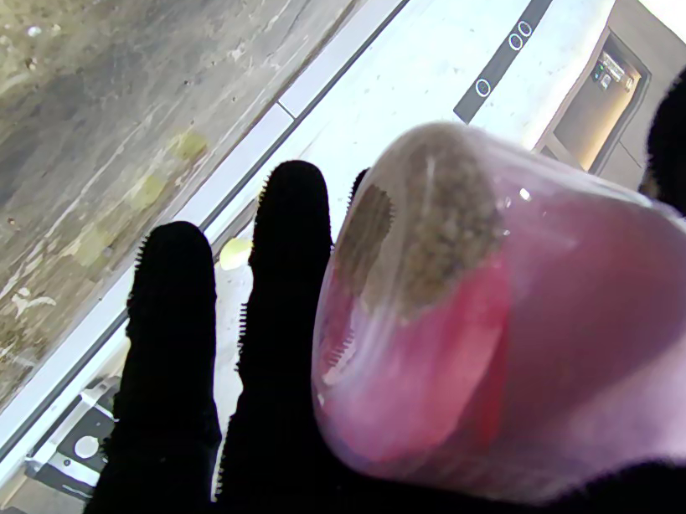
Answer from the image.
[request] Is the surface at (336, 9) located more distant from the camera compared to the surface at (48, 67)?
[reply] Yep.
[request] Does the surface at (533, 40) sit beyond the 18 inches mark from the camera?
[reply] Yep.
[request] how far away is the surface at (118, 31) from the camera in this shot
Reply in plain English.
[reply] The camera is separated from the surface at (118, 31) by 7.2 inches.
